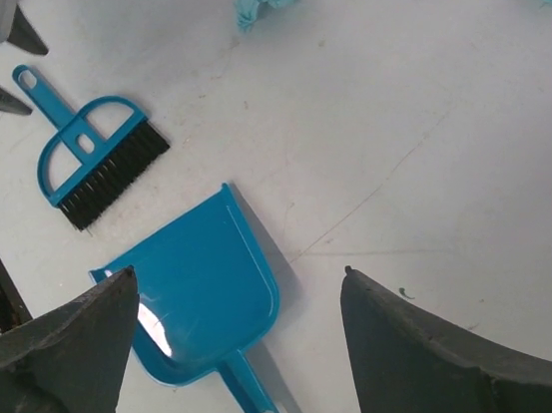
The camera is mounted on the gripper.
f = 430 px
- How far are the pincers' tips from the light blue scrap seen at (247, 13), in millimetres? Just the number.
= 265
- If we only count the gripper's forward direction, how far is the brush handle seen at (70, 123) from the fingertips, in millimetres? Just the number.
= 219
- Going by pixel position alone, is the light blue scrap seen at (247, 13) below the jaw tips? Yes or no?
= No
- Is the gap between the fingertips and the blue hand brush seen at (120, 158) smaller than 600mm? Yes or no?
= Yes
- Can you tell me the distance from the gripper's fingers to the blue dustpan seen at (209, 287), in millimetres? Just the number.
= 183
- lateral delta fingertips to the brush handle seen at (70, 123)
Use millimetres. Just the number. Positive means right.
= -145
